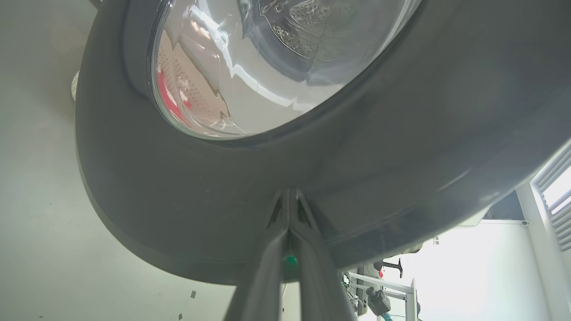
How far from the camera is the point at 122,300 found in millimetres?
466

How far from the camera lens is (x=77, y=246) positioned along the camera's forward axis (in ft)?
1.307

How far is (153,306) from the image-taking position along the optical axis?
1.765 feet

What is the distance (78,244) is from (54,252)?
1.56 inches

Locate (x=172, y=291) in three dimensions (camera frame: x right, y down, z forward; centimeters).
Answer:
(-32.2, 34.4, 60.4)

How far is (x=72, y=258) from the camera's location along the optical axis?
38.7 centimetres

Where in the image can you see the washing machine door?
(178, 214)

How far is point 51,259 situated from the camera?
355mm

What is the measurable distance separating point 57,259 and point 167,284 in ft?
0.933

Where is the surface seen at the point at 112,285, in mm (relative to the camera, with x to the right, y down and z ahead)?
(-375, 247, 451)

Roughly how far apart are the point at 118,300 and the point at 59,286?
0.131 metres

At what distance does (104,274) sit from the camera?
437mm

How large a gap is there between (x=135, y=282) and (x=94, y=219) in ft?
0.602

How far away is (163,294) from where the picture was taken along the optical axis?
572 millimetres

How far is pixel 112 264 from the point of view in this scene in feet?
1.500
